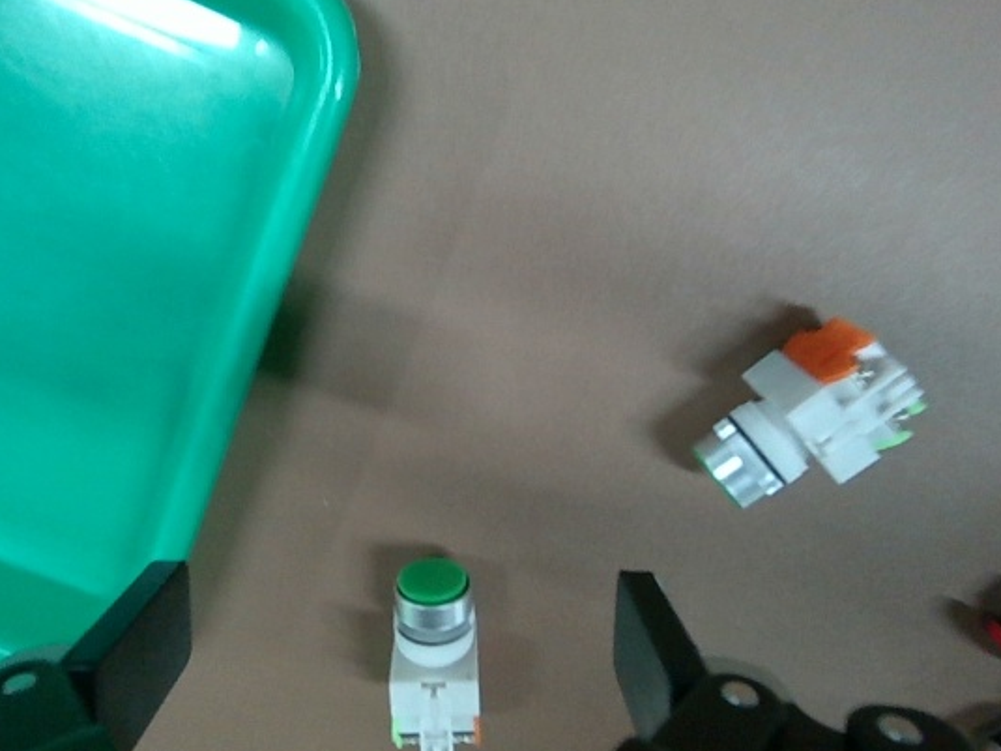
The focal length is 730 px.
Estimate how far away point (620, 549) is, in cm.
26.5
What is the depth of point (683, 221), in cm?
22.9
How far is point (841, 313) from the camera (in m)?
0.237
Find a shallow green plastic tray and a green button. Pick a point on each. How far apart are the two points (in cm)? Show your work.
Shallow green plastic tray: at (100, 85), depth ≈ 22.0 cm
Green button: at (436, 581), depth ≈ 24.7 cm
Offset across the image ≈ 19.0 cm
Depth offset = 24.7 − 22.0 = 2.7 cm
Straight-line distance = √(offset across the image² + depth offset²) = √(19.0² + 2.7²) = 19.2 cm
